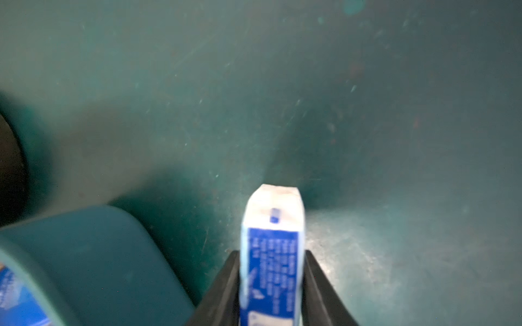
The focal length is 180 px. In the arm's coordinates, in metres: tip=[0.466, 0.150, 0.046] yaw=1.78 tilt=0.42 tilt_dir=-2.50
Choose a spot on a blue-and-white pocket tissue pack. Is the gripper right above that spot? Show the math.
Blue-and-white pocket tissue pack: at (272, 223)
Spot straight below the gripper: (263, 265)
Gap right in the picture: about 0.006 m
Gap up in the picture: about 0.028 m
Picture right, in the arm's axes = (cos(yaw), sin(yaw)) = (cos(1.78), sin(1.78)) = (-0.208, 0.978)
Picture up, in the arm's axes = (-sin(yaw), cos(yaw)) = (-0.978, -0.208)
Move = gap right * picture right + gap up * picture up = 0.006 * (-0.208, 0.978) + 0.028 * (-0.978, -0.208) = (-0.029, 0.000) m
Goal = tip + move = (0.466, 0.150) + (-0.029, 0.000) = (0.437, 0.150) m
Distance to move = sqrt((-0.029)^2 + 0.000^2) = 0.029 m
Lined up (within 0.02 m)? 0.029 >= 0.02, so no
